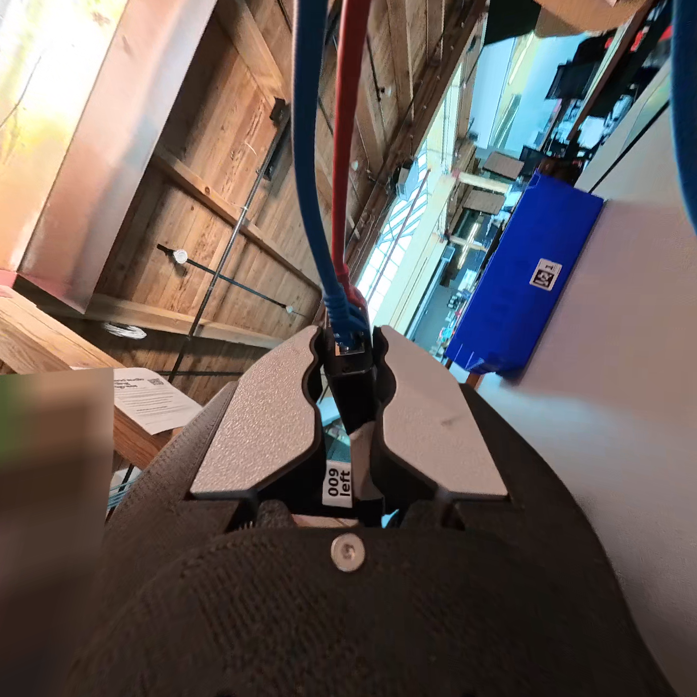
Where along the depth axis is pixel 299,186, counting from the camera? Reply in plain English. The image puts pixel 299,186 at a depth of 7.9 cm.
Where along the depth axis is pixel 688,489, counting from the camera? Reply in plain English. The image puts pixel 688,489 at a depth of 12.0 cm.
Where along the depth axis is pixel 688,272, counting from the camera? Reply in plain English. The image puts pixel 688,272 at a depth of 18.0 cm.
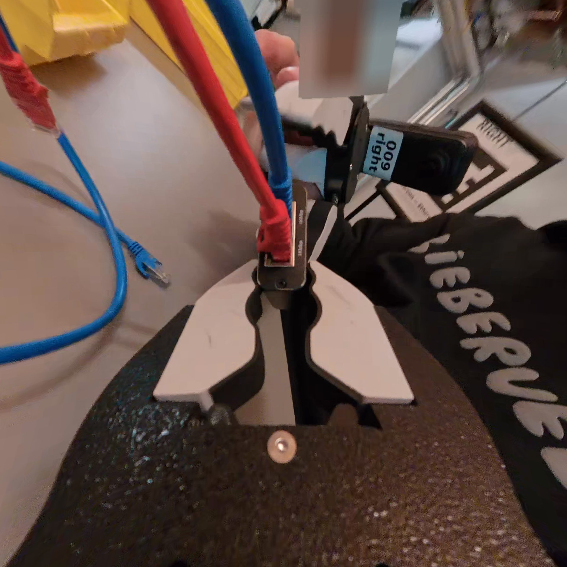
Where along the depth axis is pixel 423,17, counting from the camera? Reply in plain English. The image puts pixel 423,17 at a depth of 316.6 cm.
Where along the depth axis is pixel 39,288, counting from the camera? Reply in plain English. The image puts pixel 39,288 at a depth of 13.7 cm.
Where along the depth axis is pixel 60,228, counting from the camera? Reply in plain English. The image puts pixel 60,228 at a depth of 16.4 cm.
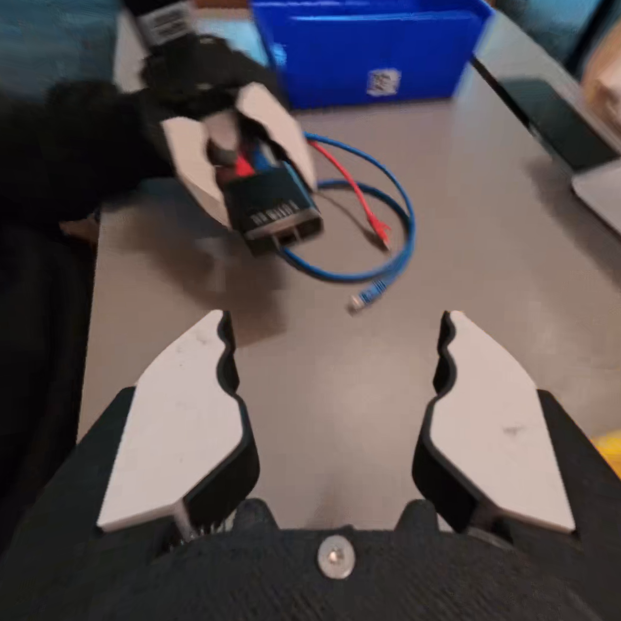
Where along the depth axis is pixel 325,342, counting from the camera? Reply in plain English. The image puts pixel 325,342 at a depth of 29.2 cm.
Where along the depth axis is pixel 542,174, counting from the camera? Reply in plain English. The image puts pixel 542,174 at a depth of 43.2 cm.
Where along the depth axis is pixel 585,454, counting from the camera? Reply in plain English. The image puts pixel 585,454 at a depth of 6.3 cm.
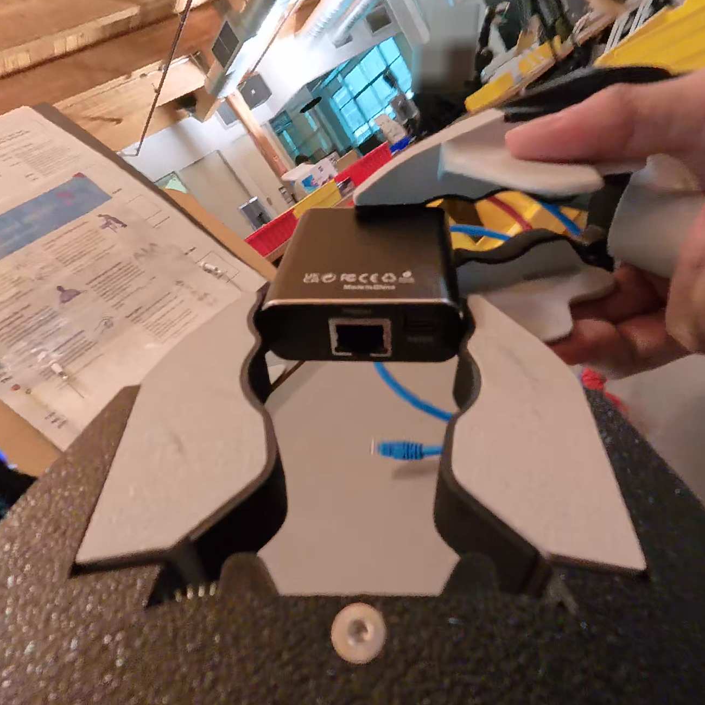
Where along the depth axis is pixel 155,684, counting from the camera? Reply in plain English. The image puts pixel 155,684 at a depth of 4.7 cm.
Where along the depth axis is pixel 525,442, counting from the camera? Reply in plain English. The image puts pixel 525,442 at a depth of 7.7 cm.
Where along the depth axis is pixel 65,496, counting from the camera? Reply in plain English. The image puts pixel 65,496 at a depth of 7.0 cm.
